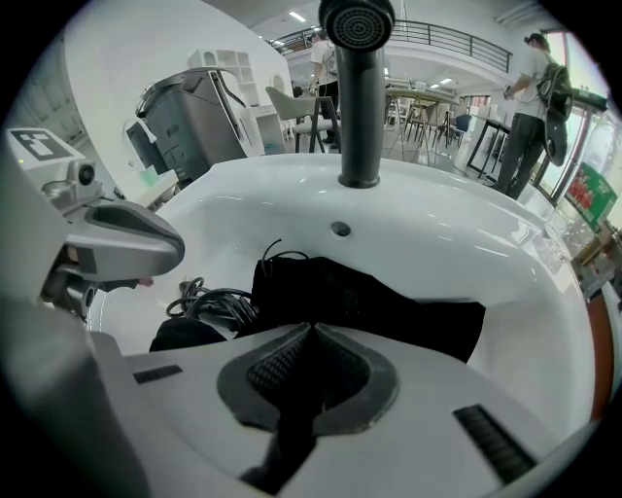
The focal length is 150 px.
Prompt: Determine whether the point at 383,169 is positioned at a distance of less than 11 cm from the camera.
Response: No

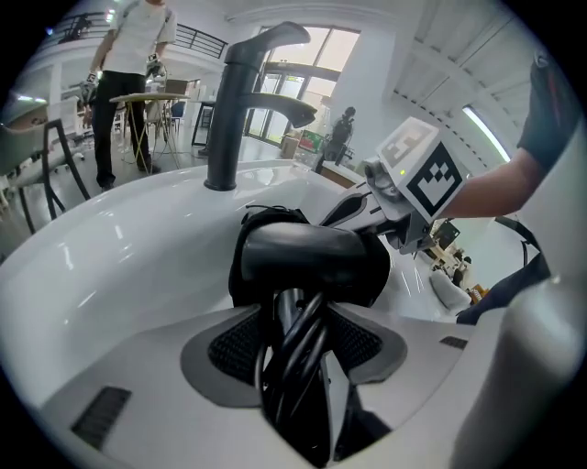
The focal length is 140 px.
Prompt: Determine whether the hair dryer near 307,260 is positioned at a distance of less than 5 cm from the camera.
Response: No

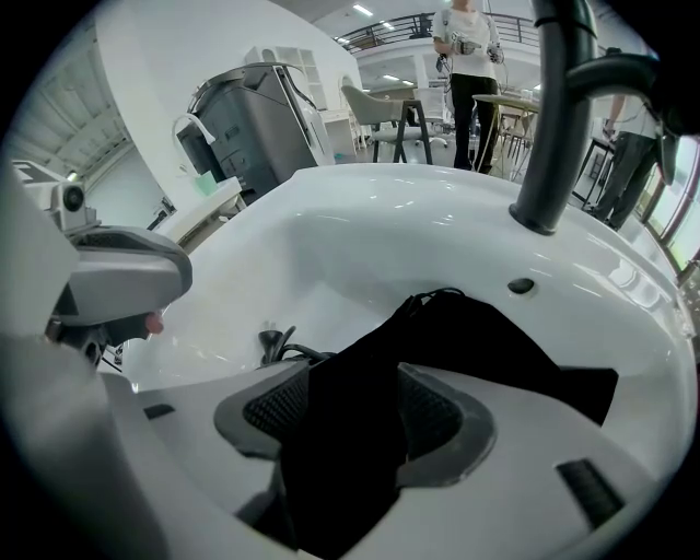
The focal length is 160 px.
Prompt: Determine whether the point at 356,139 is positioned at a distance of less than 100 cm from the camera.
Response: No

